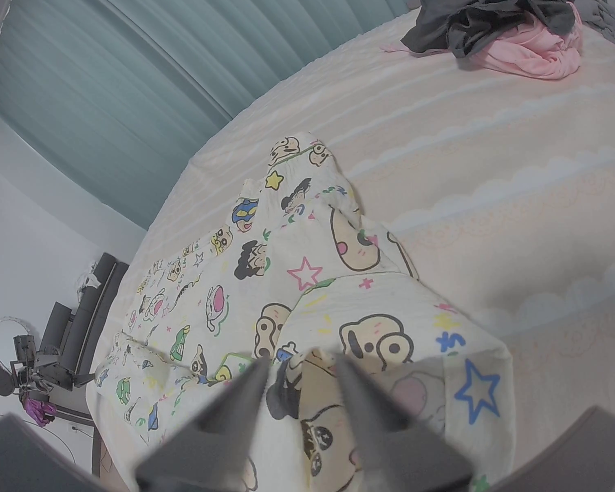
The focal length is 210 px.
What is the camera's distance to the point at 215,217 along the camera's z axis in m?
0.35

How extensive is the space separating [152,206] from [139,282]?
175.8 centimetres

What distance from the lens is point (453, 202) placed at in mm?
123

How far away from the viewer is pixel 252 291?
0.580 feet

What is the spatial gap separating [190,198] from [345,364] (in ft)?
2.05

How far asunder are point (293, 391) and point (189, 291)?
0.24 m

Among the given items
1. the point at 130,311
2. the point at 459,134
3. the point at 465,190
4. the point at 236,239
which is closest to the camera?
the point at 465,190

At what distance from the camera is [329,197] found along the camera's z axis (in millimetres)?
148

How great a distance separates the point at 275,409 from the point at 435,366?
0.07 m

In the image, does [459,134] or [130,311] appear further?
[130,311]

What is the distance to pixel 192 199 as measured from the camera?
0.54 m

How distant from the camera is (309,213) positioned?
0.15 m

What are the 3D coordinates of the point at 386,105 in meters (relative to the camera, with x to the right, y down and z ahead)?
(0.102, -0.177, 0.230)

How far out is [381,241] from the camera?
0.13m

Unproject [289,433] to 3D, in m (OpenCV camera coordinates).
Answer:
(-0.007, 0.078, 0.070)

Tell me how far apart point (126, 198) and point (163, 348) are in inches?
85.93

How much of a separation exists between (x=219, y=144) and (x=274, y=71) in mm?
683

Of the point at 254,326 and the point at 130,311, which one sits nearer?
the point at 254,326

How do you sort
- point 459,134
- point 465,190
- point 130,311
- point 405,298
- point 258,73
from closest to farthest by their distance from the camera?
point 405,298 < point 465,190 < point 459,134 < point 130,311 < point 258,73

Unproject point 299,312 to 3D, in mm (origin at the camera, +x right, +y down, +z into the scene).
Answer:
(-5, 43, 133)

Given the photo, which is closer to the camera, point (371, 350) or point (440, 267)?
point (371, 350)

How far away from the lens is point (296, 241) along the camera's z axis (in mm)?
156

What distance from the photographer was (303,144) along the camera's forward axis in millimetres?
242
